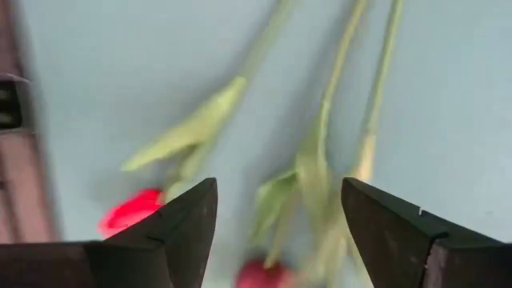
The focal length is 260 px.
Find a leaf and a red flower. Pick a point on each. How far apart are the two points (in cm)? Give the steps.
Leaf: pixel (276, 190), depth ≈ 17.3 cm
Red flower: pixel (139, 207), depth ≈ 18.1 cm
Difference across the image ≈ 9.6 cm
Depth difference = 18.1 − 17.3 = 0.8 cm
Straight-line distance = √(difference across the image² + depth difference²) = √(9.6² + 0.8²) = 9.6 cm
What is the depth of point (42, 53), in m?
0.206
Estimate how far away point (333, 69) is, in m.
0.158
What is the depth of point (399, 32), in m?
0.145
